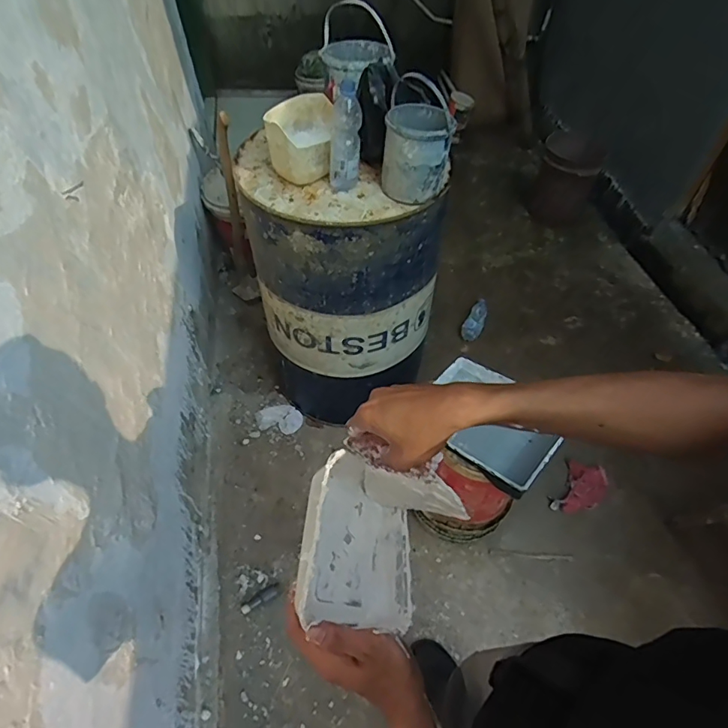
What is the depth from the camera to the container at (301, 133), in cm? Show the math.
Edges: (300, 94), (300, 185)
Real size across the line of sight ≈ 22.2 cm
Size in pixels = 185 - 94 = 91 px
Focal length ≈ 470 px
Depth = focal length × real size / size in pixels = 470 × 22.2 / 91 = 114.7 cm
